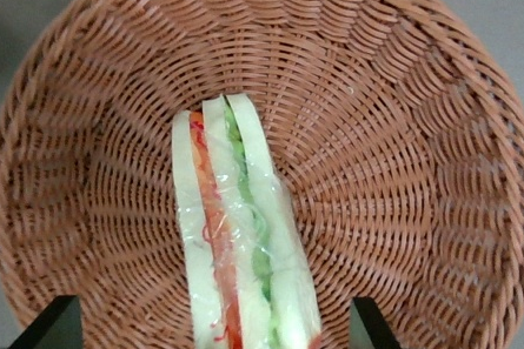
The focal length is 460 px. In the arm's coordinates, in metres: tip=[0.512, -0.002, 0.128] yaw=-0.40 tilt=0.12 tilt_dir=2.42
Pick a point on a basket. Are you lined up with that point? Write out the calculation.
Basket: at (397, 128)
Where the gripper would land: (233, 267)
Error right in the image: about 0.083 m
Error up in the image: about 0.055 m
Image right, in the arm's axes = (cos(yaw), sin(yaw)) = (cos(-0.40), sin(-0.40)) = (0.921, -0.389)
Image up, in the arm's axes = (-sin(yaw), cos(yaw)) = (0.389, 0.921)
Move = error right * image right + error up * image up = 0.083 * (0.921, -0.389) + 0.055 * (0.389, 0.921) = (0.098, 0.018) m
New position = tip + move = (0.512, -0.002) + (0.098, 0.018) = (0.610, 0.016) m
Distance to move = sqrt(0.098^2 + 0.018^2) = 0.100 m
Lined up (within 0.02 m)? 0.100 >= 0.02, so no
